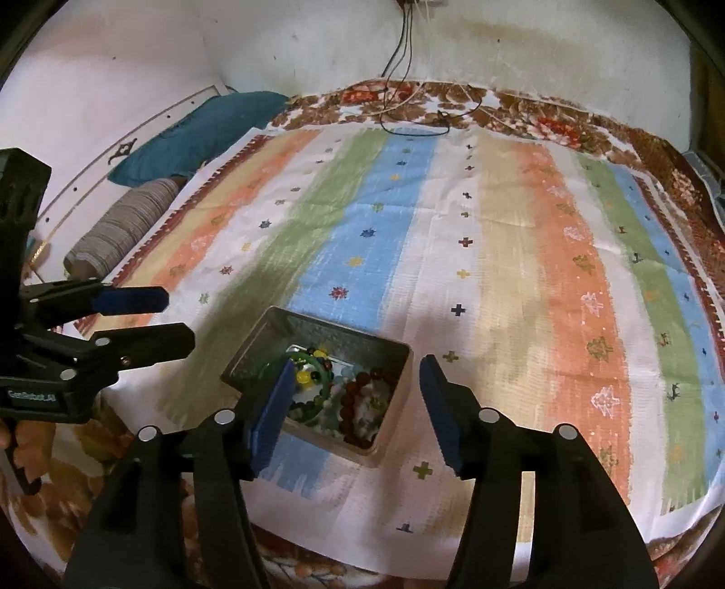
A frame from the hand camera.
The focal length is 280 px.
From the camera, the teal pillow at (199, 127) is more distant than point (508, 354) by 43.9 centimetres.
The camera depth at point (143, 381) is 27.9 centimetres.
The Euclidean distance from the teal pillow at (199, 127) to point (143, 381) measures 84.3 centimetres.
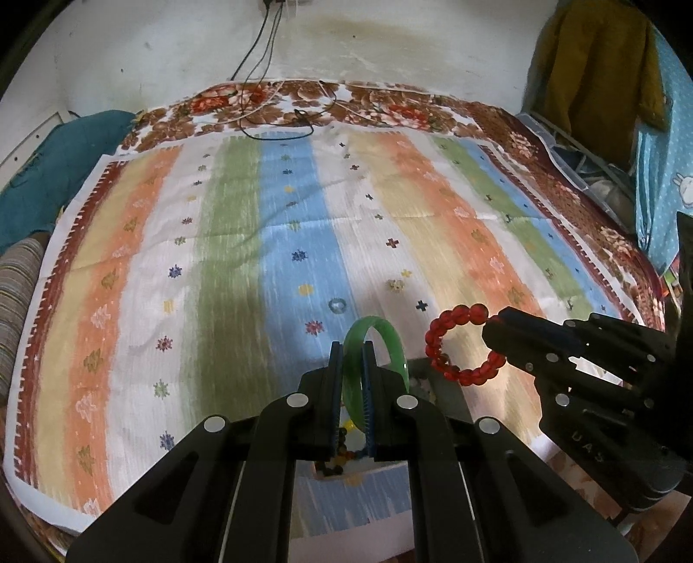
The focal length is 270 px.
From the camera, point (465, 153) is more distant than the striped cloth at (282, 225) by 30.2 centimetres.
The camera depth at the pale trinket at (395, 286) is 36.3 centimetres.
The Euclidean distance from the pale trinket at (395, 286) to the striped cloth at (282, 225) measures 20.0 centimetres.
